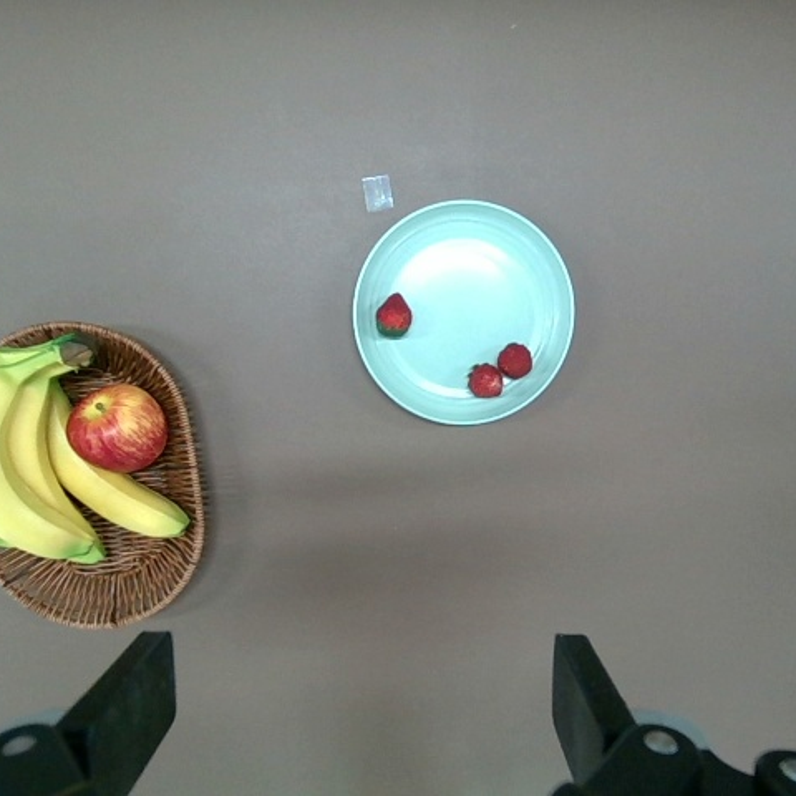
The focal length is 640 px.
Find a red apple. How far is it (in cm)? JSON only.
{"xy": [115, 427], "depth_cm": 52.6}
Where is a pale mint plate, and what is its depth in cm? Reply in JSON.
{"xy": [480, 274], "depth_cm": 58.6}
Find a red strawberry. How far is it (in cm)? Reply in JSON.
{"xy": [392, 315], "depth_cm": 55.8}
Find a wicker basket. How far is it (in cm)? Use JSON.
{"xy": [141, 576], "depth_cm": 59.8}
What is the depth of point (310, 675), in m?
0.63
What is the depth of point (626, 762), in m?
0.10
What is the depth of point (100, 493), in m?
0.55
